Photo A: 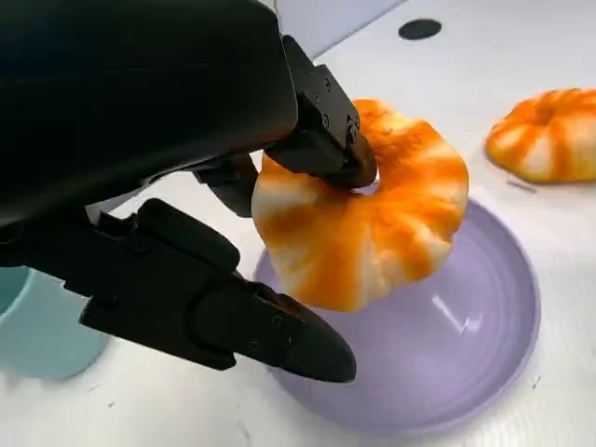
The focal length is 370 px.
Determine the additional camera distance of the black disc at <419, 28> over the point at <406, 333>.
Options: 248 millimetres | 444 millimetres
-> 248 millimetres
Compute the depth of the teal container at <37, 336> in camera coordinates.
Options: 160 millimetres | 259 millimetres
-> 259 millimetres
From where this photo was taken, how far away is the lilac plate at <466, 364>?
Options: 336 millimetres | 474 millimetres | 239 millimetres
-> 239 millimetres
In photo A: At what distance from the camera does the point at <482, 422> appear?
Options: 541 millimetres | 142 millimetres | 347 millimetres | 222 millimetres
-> 222 millimetres
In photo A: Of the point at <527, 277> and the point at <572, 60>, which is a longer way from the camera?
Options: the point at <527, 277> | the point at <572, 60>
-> the point at <572, 60>
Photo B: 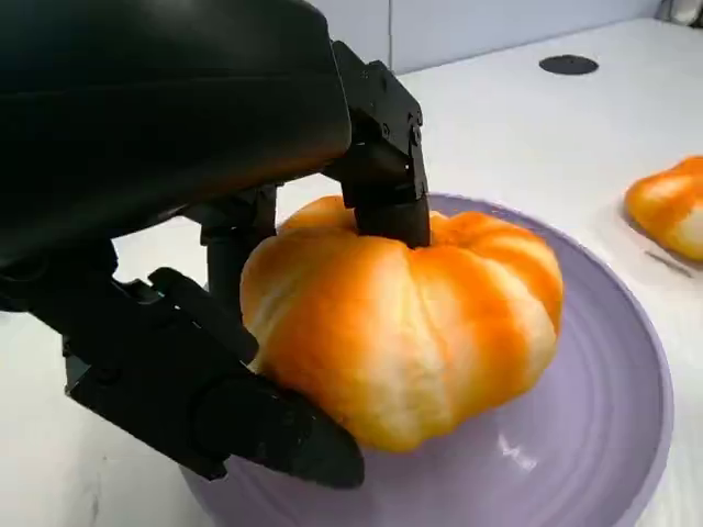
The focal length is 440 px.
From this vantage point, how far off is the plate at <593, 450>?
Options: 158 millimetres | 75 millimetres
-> 158 millimetres
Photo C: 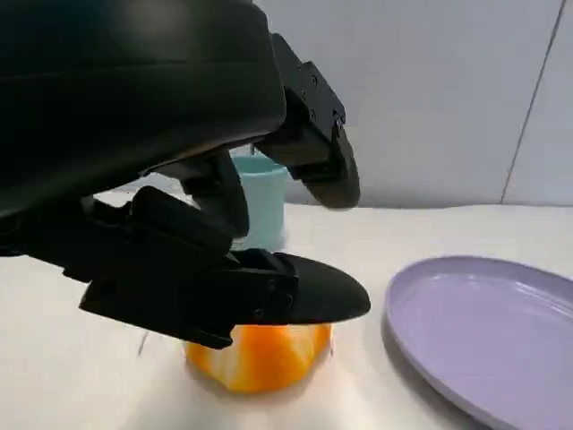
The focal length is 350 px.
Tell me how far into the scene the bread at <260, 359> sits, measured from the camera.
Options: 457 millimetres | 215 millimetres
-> 215 millimetres
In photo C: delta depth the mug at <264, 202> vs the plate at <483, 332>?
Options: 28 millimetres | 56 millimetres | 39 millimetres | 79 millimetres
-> 79 millimetres
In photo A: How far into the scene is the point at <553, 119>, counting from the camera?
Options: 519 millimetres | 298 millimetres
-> 298 millimetres
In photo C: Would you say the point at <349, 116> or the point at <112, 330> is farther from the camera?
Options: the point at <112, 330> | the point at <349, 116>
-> the point at <349, 116>
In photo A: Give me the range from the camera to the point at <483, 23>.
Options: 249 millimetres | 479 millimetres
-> 479 millimetres
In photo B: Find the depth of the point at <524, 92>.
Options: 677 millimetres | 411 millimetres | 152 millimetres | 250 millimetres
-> 411 millimetres
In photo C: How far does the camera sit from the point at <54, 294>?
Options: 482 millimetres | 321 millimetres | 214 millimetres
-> 321 millimetres
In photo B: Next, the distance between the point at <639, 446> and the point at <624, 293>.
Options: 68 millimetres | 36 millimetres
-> 68 millimetres
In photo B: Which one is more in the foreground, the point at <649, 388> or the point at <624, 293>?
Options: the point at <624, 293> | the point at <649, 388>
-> the point at <649, 388>
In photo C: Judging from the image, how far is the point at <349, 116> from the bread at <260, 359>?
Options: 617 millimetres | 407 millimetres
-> 407 millimetres
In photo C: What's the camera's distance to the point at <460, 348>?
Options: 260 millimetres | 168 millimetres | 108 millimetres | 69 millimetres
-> 260 millimetres
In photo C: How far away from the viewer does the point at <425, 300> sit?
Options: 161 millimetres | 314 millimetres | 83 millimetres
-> 314 millimetres
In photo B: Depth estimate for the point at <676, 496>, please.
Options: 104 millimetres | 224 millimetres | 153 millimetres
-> 153 millimetres
